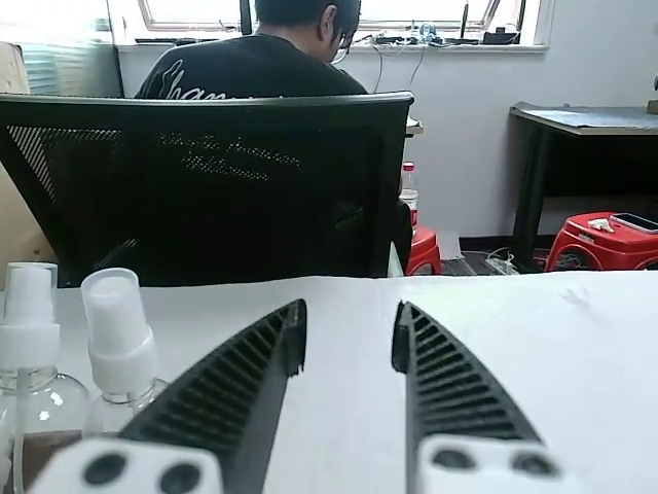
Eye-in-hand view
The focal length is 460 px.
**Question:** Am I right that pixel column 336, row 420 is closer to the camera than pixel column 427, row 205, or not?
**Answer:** Yes.

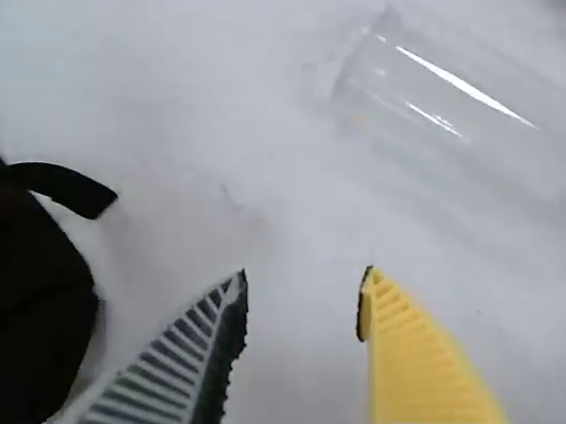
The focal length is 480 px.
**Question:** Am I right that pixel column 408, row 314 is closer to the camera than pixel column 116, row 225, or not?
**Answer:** Yes.

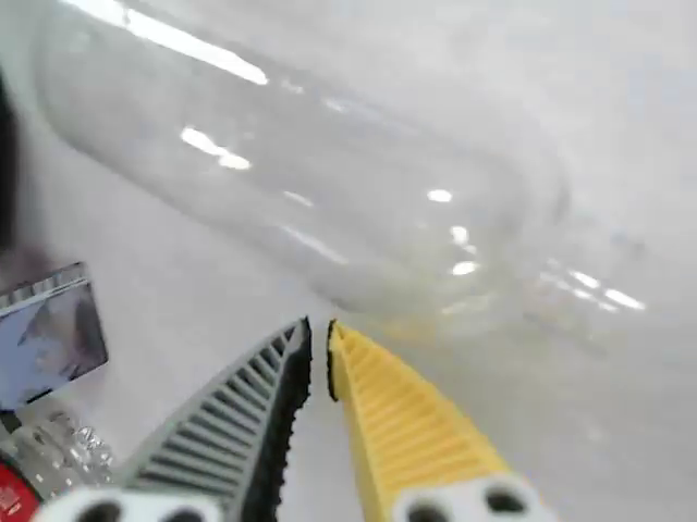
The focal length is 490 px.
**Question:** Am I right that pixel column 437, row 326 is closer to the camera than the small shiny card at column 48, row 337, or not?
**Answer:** Yes.

